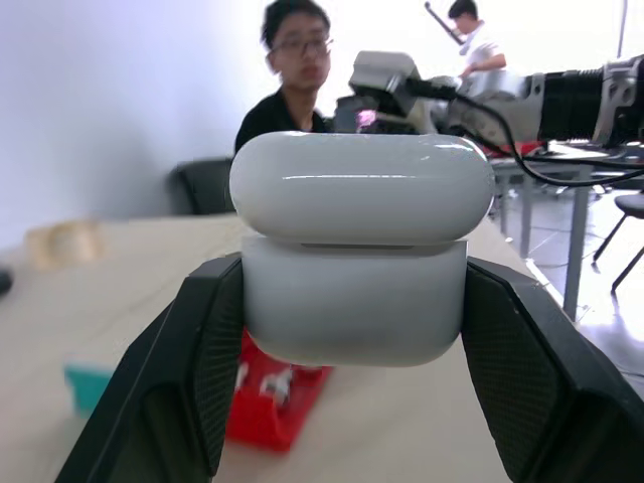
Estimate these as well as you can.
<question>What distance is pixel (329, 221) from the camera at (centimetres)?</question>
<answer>8.0 centimetres</answer>
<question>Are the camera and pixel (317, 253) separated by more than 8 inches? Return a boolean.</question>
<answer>false</answer>
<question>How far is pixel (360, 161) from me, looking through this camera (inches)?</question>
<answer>3.2 inches</answer>
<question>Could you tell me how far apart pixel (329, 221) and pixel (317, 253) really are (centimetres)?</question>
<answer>1.0 centimetres</answer>
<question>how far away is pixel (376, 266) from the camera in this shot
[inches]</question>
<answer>3.4 inches</answer>
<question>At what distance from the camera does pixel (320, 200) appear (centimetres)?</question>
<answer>7.9 centimetres</answer>
